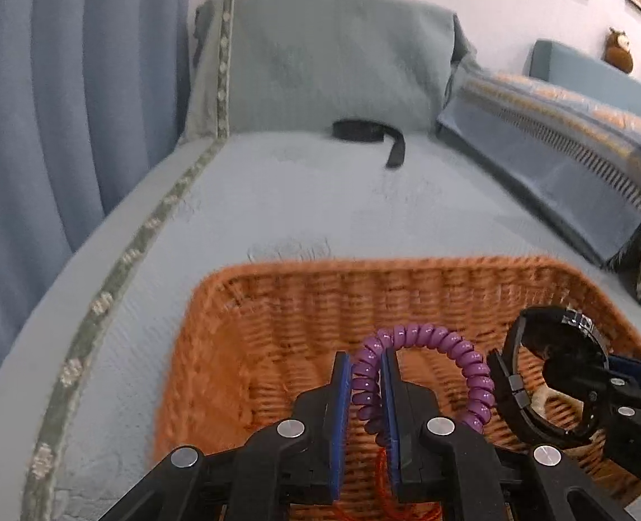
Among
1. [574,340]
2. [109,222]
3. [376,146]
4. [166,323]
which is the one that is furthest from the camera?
[376,146]

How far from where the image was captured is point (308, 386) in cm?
20.7

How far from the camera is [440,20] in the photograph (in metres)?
0.84

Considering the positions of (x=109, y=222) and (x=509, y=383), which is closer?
(x=509, y=383)

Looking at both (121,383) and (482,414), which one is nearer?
(482,414)

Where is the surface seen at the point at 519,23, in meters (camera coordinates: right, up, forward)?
(0.713, 0.931, 0.912)

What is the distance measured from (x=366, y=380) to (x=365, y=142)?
77.6 cm

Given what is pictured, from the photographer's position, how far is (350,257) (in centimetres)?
35.3

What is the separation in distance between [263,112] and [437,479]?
3.208ft

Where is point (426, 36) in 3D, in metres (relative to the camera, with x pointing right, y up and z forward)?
(0.293, 0.685, 0.843)

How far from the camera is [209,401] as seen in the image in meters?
0.16

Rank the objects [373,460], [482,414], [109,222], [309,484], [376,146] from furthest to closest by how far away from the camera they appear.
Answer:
[376,146] > [109,222] > [373,460] > [482,414] > [309,484]

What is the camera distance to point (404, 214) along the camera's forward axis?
44.9 cm

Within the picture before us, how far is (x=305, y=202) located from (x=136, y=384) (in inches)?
13.01

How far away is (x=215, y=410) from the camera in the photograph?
159 millimetres

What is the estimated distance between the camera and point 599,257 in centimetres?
37.5

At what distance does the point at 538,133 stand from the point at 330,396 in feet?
2.22

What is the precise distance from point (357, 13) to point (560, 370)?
1.03 m

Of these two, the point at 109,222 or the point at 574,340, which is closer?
the point at 574,340

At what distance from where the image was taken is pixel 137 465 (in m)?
0.16

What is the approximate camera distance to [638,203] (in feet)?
1.05

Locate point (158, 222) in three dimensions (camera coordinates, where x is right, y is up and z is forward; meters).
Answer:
(-0.226, 0.053, 0.438)

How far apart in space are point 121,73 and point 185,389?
2.247 feet
